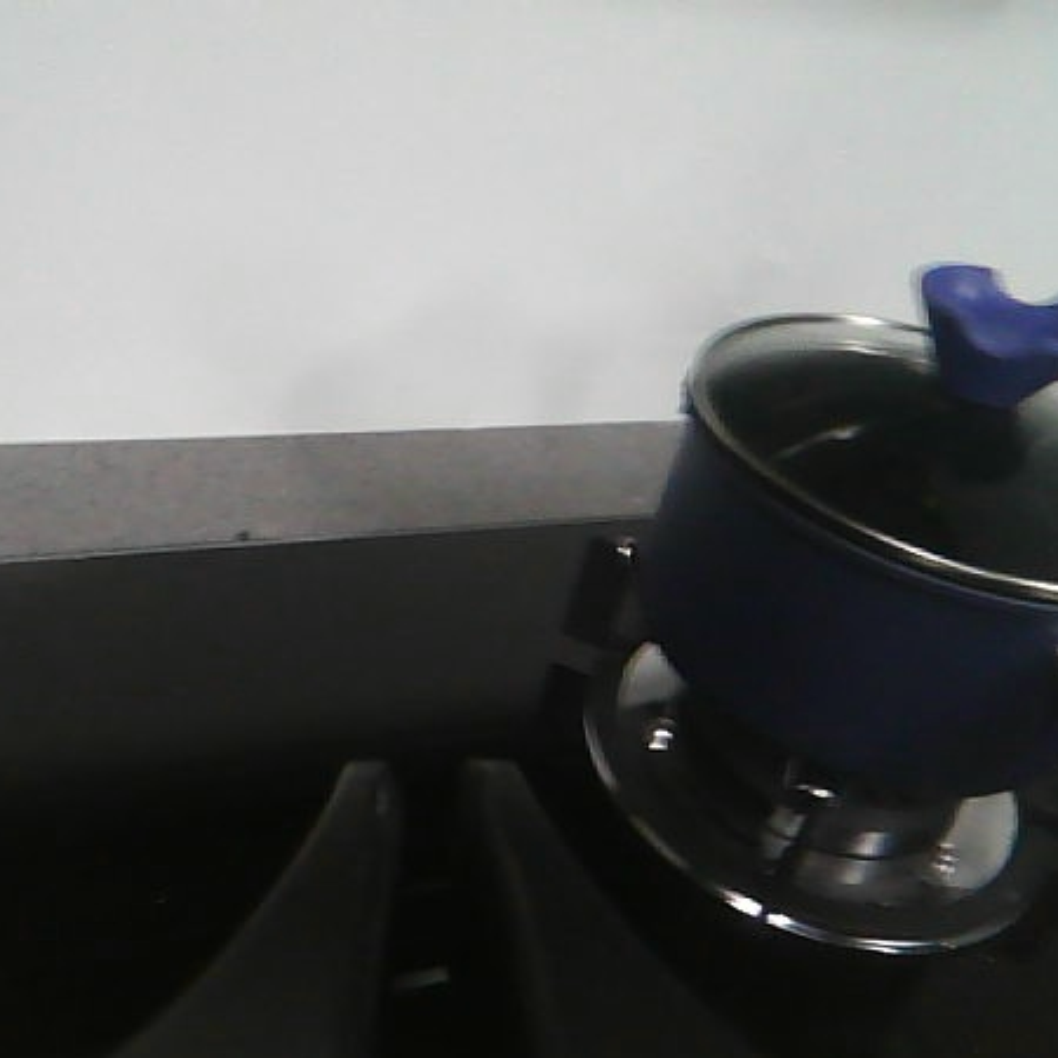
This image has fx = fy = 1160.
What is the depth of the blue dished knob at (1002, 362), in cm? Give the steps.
Actual size ≈ 3.4 cm
Opposite edges: (988, 406), (1023, 301)
Apparent size = √((1023 − 988)² + (406 − 301)²) = 111 px
Depth = focal length × actual size / apparent size = 1160 × 3.4 / 111 = 35.5 cm
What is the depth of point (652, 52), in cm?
55.1
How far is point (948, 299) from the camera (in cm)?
35.0
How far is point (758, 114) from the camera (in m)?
0.588
